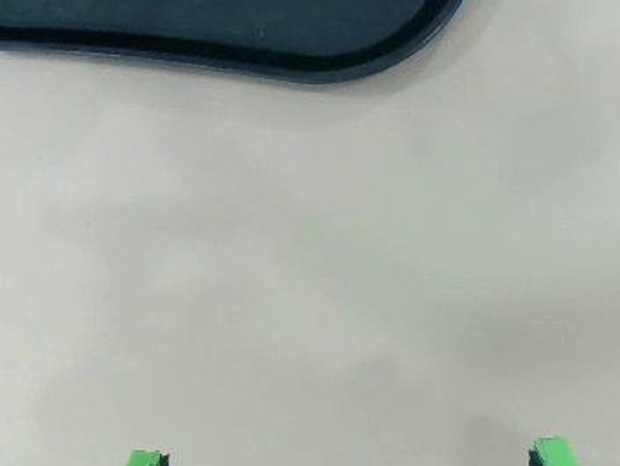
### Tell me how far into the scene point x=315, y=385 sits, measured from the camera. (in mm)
241

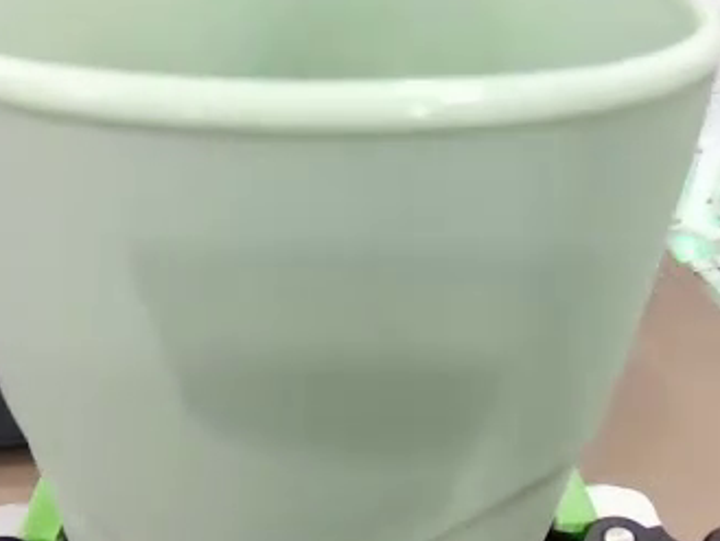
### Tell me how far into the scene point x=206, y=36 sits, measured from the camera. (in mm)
113

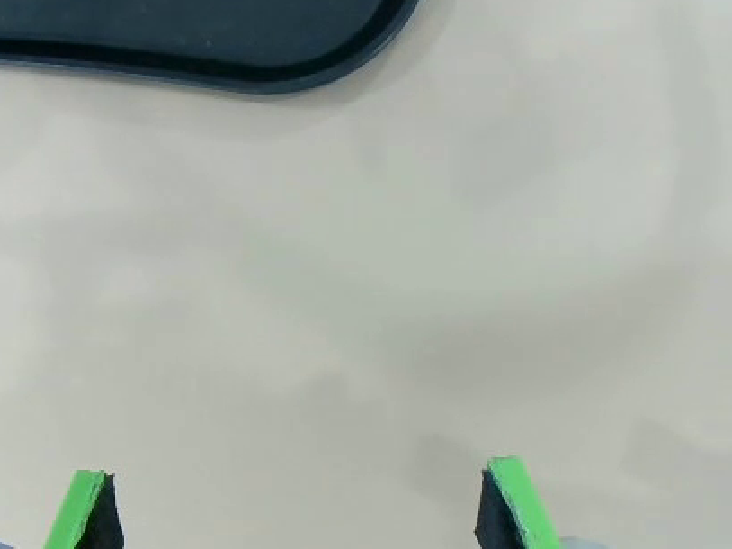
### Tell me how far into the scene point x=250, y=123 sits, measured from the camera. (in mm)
240

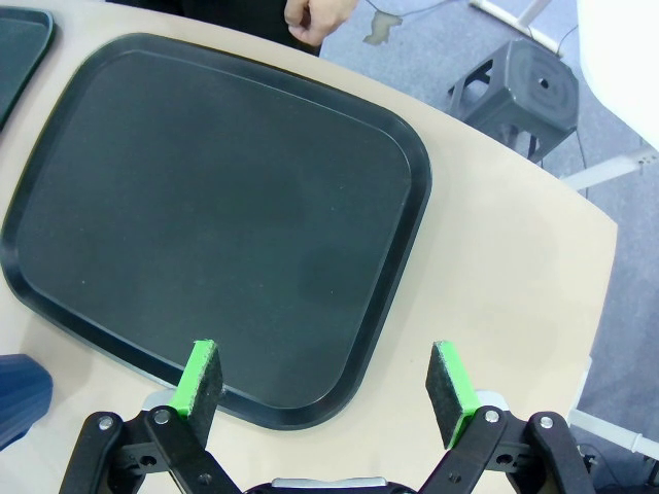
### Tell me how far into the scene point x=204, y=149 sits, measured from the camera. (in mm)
283

